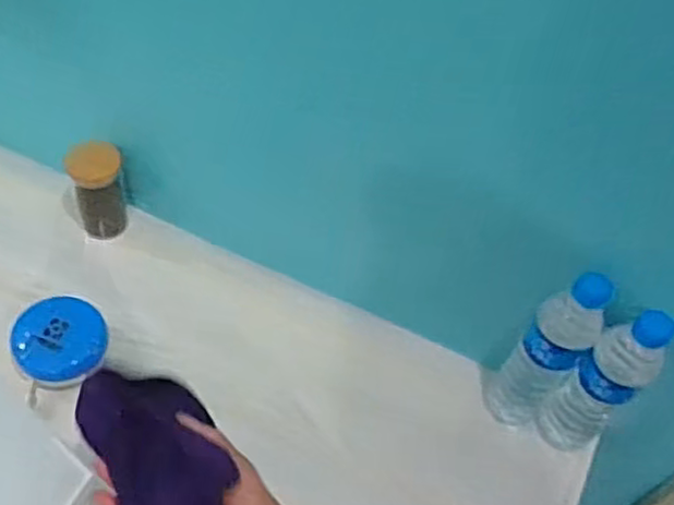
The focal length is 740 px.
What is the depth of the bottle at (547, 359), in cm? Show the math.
Opposite edges: (606, 277), (492, 416)
Actual size ≈ 18.7 cm
Apparent size = √((606 − 492)² + (416 − 277)²) = 180 px
Depth = focal length × actual size / apparent size = 740 × 18.7 / 180 = 76.9 cm
